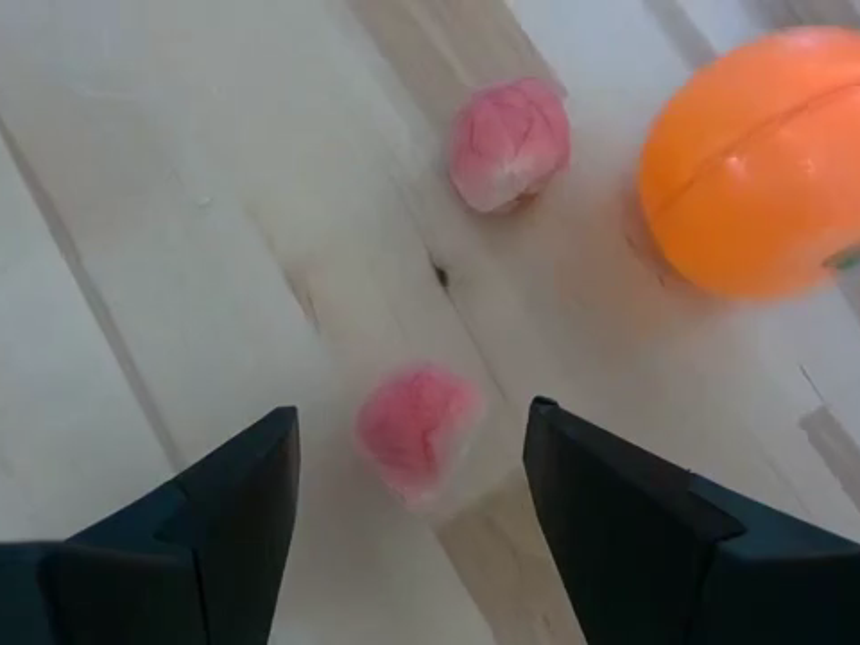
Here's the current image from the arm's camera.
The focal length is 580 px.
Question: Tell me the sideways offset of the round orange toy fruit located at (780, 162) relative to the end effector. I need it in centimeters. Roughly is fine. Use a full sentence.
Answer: Measured left/right from the fingertips, the round orange toy fruit located at (780, 162) sits 7 cm to the right.

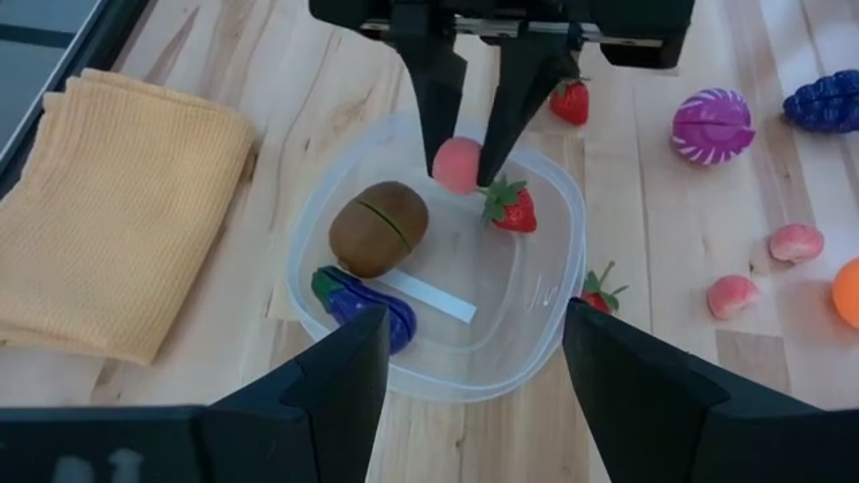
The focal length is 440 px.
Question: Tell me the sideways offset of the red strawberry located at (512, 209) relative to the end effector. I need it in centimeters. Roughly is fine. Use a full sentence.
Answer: Measured left/right from the fingertips, the red strawberry located at (512, 209) sits 4 cm to the right.

